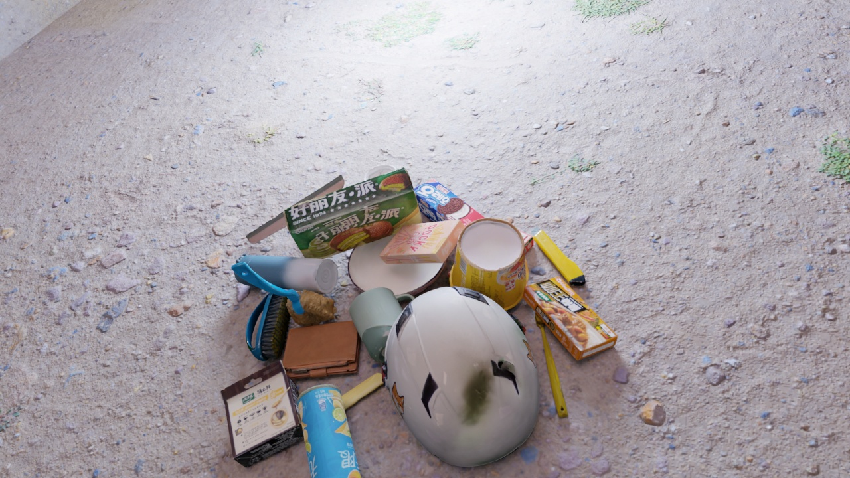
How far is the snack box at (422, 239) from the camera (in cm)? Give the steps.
Edges: (380, 256), (464, 225)
Real size across the view: about 15.9 cm
Apparent size = sqrt((464 - 380)^2 + (256 - 225)^2) = 90 px
Focal length: about 610 px
Depth = focal length * real size / apparent size = 610 * 15.9 / 90 = 107.8 cm
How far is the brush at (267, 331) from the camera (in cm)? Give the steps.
Edges: (275, 294), (260, 361)
Real size across the view: about 12.3 cm
Apparent size = sqrt((275 - 260)^2 + (361 - 294)^2) = 69 px
Depth = focal length * real size / apparent size = 610 * 12.3 / 69 = 108.7 cm
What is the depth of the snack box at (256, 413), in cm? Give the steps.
Edges: (228, 430), (298, 394)
Real size across the view: about 12.5 cm
Apparent size = sqrt((298 - 228)^2 + (430 - 394)^2) = 79 px
Depth = focal length * real size / apparent size = 610 * 12.5 / 79 = 96.5 cm
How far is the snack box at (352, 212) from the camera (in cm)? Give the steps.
Edges: (292, 238), (416, 195)
Real size across the view: about 24.5 cm
Apparent size = sqrt((416 - 292)^2 + (238 - 195)^2) = 131 px
Depth = focal length * real size / apparent size = 610 * 24.5 / 131 = 114.1 cm
